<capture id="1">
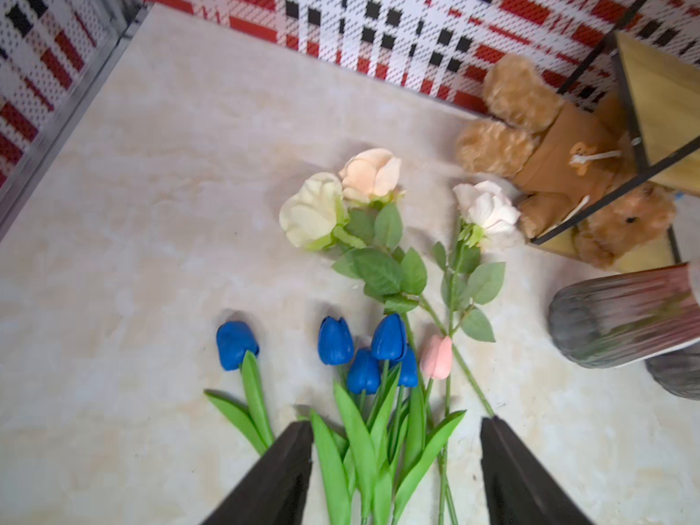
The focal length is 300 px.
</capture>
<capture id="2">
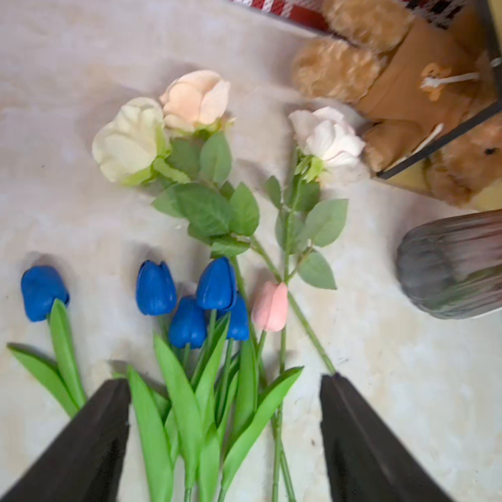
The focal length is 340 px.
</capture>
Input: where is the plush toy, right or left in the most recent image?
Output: right
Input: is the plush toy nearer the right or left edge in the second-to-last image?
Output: right
